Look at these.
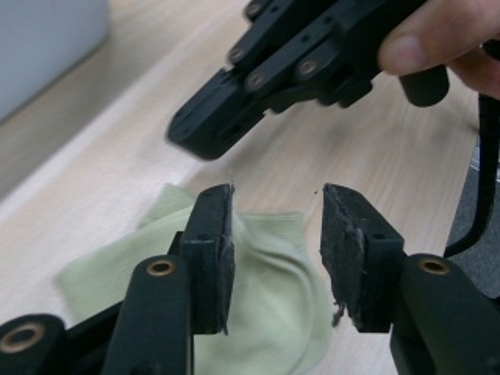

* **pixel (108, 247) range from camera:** 16.3 centimetres
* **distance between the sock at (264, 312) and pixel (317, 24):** 12.8 centimetres
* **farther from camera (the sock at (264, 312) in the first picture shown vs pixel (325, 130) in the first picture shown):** pixel (325, 130) in the first picture shown
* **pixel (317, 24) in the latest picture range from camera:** 13.0 centimetres
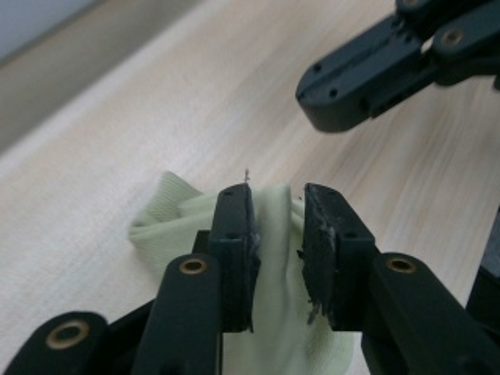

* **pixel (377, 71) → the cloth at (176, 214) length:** 9.6 centimetres
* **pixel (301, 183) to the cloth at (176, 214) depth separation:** 2.4 centimetres
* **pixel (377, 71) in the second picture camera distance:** 11.0 centimetres
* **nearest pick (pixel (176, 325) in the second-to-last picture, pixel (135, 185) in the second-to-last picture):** pixel (176, 325) in the second-to-last picture
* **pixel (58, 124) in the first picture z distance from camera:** 18.8 centimetres
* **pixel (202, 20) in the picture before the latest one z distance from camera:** 24.8 centimetres
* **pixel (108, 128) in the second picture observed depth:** 15.7 centimetres
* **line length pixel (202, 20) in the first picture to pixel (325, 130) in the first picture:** 12.3 centimetres
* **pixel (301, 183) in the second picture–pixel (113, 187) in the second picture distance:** 8.9 centimetres
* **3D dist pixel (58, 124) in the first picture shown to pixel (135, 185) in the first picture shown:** 5.8 centimetres
